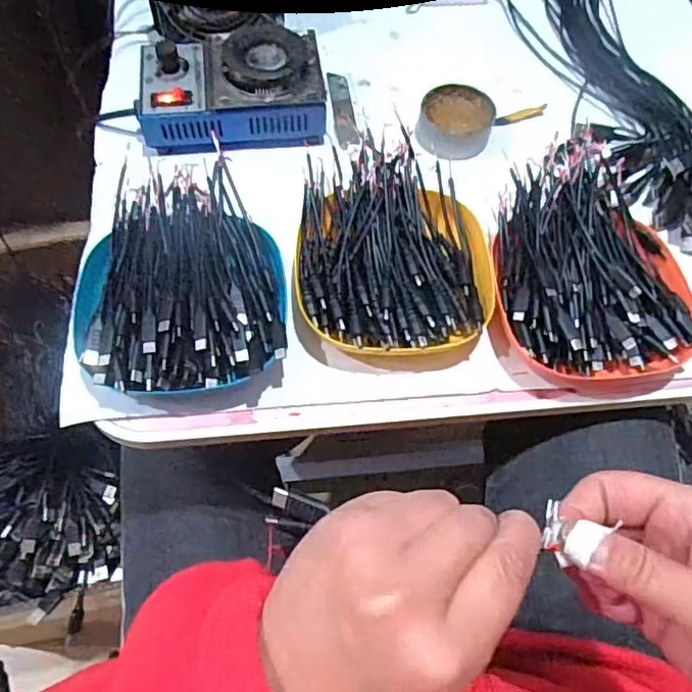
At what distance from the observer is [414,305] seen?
1.336 ft

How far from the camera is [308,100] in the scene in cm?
49.5

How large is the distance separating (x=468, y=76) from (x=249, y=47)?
21.0 cm

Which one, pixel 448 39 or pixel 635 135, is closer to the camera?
pixel 635 135

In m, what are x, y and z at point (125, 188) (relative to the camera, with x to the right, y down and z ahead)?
(-0.160, -0.114, 0.440)

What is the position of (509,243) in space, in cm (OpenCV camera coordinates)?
(11.7, -7.3, 43.6)

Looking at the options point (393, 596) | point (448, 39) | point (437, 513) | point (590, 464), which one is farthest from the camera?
point (448, 39)

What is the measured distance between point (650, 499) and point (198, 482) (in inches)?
13.63

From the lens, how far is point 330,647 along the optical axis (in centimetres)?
20.3

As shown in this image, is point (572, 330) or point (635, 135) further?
point (635, 135)

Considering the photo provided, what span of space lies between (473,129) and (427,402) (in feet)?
0.80

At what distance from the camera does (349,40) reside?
594 millimetres

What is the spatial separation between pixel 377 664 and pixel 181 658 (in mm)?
78

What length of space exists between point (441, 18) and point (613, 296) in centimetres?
36.6

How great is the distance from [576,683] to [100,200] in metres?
0.49

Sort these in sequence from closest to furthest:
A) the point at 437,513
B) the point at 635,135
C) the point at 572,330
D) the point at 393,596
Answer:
the point at 393,596, the point at 437,513, the point at 572,330, the point at 635,135

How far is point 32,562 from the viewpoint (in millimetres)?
637

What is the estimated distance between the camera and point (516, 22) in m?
0.61

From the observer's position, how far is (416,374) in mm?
423

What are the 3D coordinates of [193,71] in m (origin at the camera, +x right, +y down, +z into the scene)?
(-0.126, -0.227, 0.503)

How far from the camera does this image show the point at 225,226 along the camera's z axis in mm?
434

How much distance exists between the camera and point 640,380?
42.3 centimetres

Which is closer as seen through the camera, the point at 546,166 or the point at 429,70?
the point at 546,166
